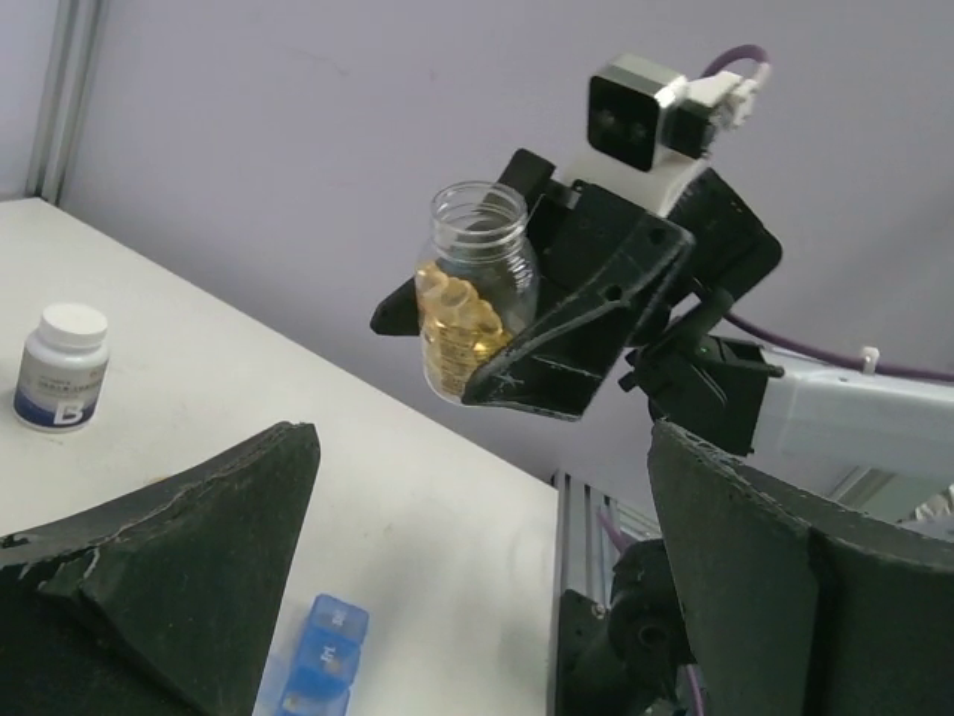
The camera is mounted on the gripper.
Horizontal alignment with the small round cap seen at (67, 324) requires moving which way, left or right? left
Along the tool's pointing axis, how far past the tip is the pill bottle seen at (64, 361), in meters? 0.170 m
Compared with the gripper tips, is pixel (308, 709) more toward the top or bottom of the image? bottom
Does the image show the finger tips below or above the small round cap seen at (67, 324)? below
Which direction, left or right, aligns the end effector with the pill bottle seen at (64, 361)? left
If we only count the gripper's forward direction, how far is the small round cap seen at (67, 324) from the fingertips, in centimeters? 18.8 cm
